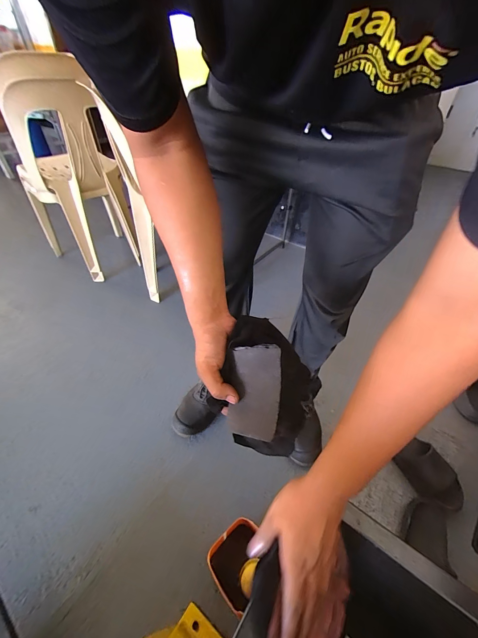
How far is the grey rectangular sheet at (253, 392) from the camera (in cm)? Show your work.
Edge pixels: (259, 344), (251, 438)
True size ≈ 11.9 cm
Size in the image = √((259 - 251)² + (438 - 344)²) = 94 px
Focal length ≈ 270 px
Depth = focal length × true size / size in the image = 270 × 11.9 / 94 = 34.2 cm
